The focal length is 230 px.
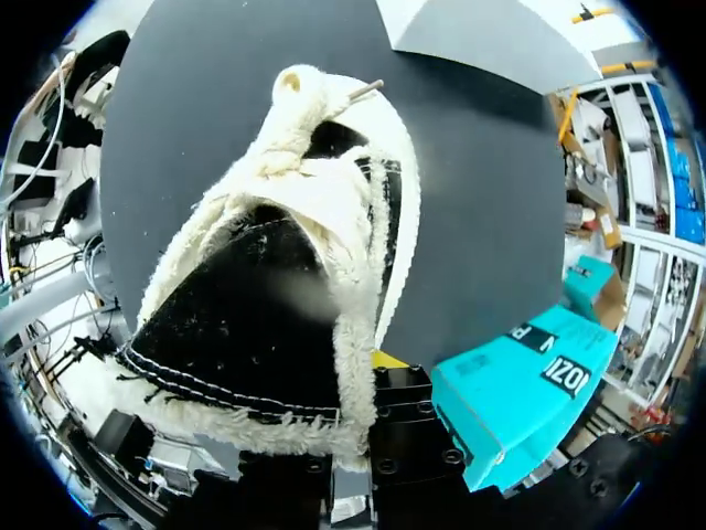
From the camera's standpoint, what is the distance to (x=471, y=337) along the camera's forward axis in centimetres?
27.2

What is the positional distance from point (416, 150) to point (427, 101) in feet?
0.21

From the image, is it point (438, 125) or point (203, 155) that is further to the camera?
point (438, 125)

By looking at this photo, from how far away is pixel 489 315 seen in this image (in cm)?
27.0

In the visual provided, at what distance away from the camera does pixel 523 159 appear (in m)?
0.23

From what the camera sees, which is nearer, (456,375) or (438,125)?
(438,125)

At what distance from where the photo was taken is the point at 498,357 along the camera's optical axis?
0.24 metres

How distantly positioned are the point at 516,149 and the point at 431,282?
21.6 centimetres

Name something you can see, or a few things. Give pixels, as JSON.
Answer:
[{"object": "shoe", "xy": [275, 308]}]

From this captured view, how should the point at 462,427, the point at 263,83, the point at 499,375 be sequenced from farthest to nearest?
1. the point at 499,375
2. the point at 462,427
3. the point at 263,83

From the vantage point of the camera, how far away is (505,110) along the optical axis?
0.21m

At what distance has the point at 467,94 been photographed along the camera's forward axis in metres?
0.20

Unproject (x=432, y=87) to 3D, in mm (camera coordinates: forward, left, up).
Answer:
(194, -86, 192)

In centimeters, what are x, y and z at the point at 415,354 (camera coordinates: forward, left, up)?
(25.8, -7.2, -11.1)

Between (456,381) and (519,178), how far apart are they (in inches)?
10.56

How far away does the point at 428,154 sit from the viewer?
0.690 feet

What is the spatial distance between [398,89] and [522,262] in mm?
269

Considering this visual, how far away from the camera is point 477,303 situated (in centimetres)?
26.1
